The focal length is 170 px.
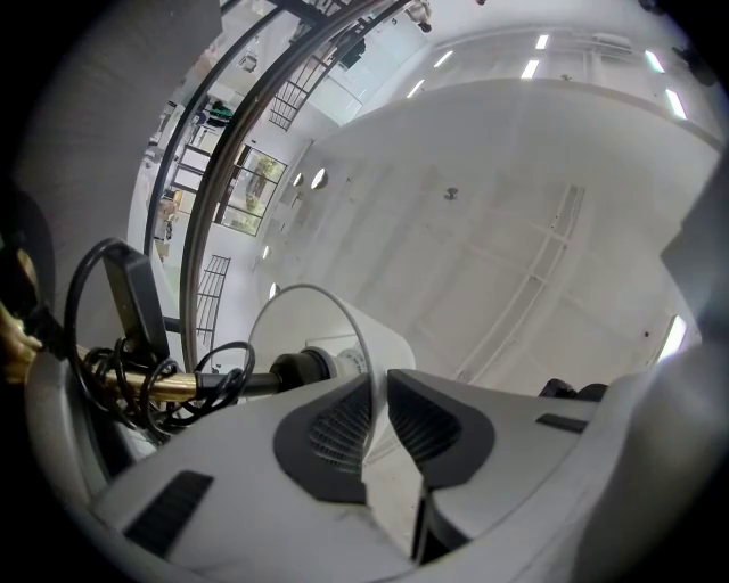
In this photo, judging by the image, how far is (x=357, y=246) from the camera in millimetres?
3898

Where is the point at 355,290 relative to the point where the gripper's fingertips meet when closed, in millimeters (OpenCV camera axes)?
(-398, 2, 3562)

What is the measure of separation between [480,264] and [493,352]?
1.10m

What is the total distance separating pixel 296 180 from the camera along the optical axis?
4679mm

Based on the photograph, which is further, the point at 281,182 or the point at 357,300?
the point at 281,182

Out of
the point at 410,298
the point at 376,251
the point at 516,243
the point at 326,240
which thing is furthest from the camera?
the point at 326,240

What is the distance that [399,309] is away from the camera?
2.82m

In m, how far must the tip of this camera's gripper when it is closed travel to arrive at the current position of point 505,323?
2.08

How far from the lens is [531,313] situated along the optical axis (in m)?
1.42

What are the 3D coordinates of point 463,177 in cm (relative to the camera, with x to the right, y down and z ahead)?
(144.7, -181.9, 232.8)

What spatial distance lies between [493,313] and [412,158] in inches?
132.20

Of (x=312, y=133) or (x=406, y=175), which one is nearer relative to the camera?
(x=406, y=175)

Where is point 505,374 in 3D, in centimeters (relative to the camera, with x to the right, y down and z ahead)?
(142.1, 93.4, 148.2)

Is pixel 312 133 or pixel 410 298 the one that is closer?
pixel 410 298

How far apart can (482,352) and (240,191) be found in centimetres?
791.7

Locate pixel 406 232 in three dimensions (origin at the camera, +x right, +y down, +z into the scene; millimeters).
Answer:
(581, -1012, 3010)

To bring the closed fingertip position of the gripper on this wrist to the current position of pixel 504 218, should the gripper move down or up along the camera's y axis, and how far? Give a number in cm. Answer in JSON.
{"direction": "up", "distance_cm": 98.6}

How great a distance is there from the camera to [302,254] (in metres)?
5.35

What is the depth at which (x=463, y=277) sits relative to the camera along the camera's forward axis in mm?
2167

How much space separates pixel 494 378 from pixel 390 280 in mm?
2179

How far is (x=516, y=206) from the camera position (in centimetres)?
174.1

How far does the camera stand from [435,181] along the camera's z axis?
2694mm

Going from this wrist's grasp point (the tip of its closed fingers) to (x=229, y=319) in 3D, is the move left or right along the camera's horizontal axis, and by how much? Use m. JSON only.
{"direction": "left", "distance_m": 3.970}

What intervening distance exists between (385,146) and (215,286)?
6.06 metres

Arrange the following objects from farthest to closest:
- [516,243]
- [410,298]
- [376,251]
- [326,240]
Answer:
[326,240] > [376,251] > [410,298] > [516,243]

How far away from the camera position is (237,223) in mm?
5143

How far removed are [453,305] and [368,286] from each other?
174.7 centimetres
